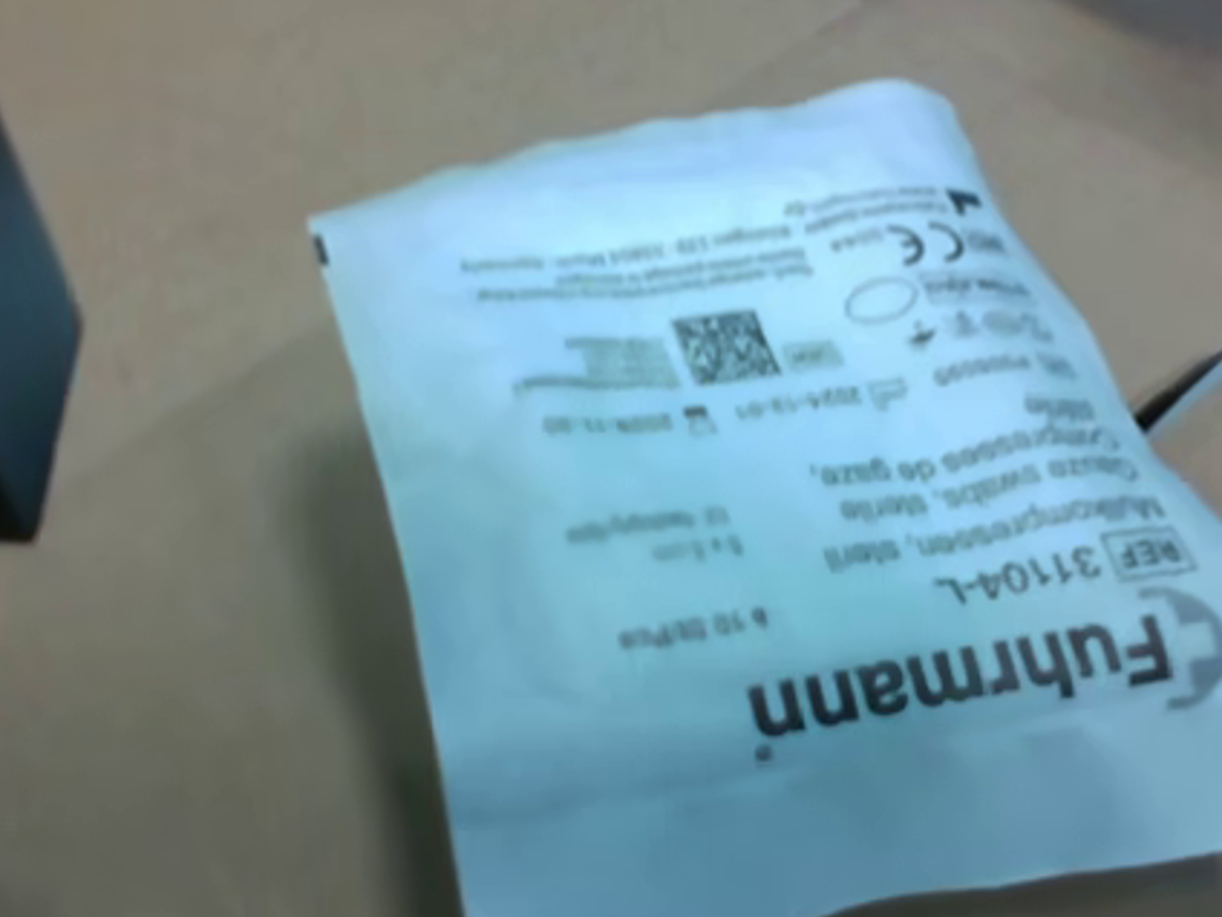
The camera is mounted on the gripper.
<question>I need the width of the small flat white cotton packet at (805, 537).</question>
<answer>2.6 in</answer>
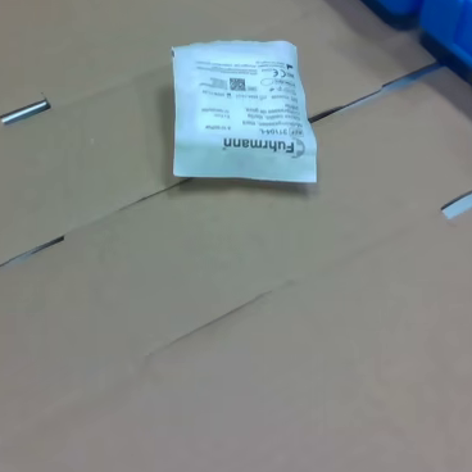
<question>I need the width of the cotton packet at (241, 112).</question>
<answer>2.7 in</answer>
